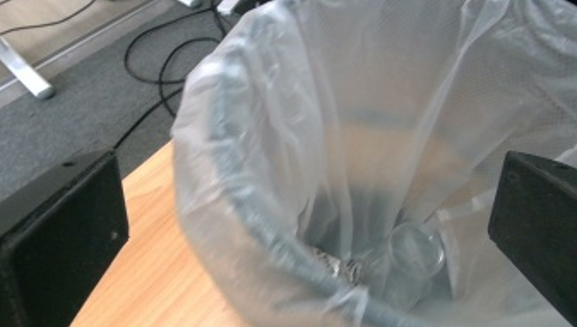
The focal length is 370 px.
Who's closer to the camera, the spot at pixel [290, 120] or the spot at pixel [192, 242]?
=> The spot at pixel [192, 242].
Looking at this photo, is the spot at pixel [67, 110] or the spot at pixel [495, 53] farther from where the picture was taken?
=> The spot at pixel [67, 110].
Compare the depth of the spot at pixel [346, 26] and the spot at pixel [216, 71]. Which is farther?
=> The spot at pixel [346, 26].
